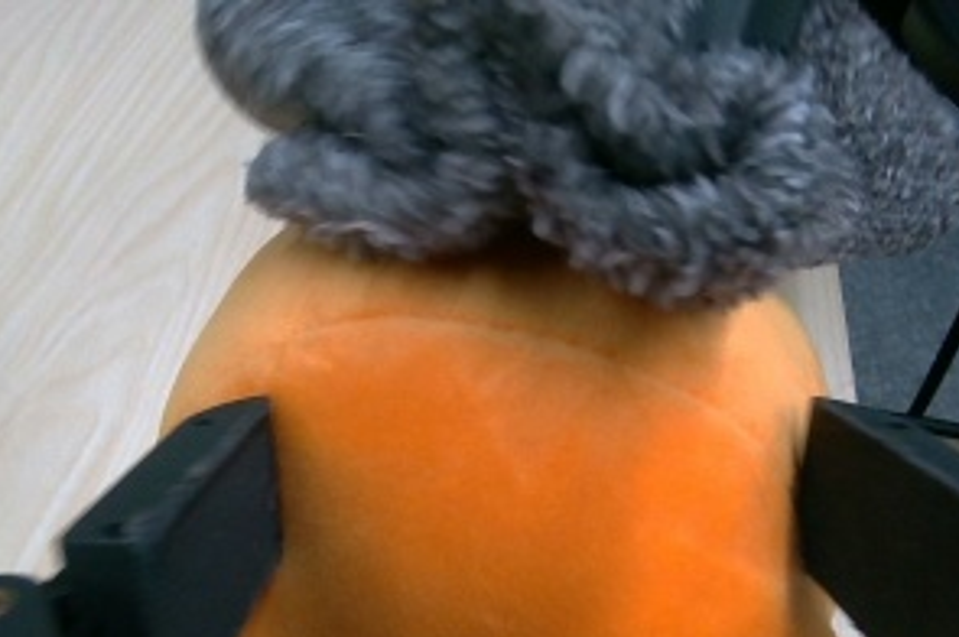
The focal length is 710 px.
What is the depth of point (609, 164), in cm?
8.2
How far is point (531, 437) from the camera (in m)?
0.084
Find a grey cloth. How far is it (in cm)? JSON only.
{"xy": [726, 164], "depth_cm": 8.3}
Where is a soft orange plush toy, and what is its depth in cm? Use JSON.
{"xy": [544, 612], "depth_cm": 8.4}
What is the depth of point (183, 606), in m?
0.066
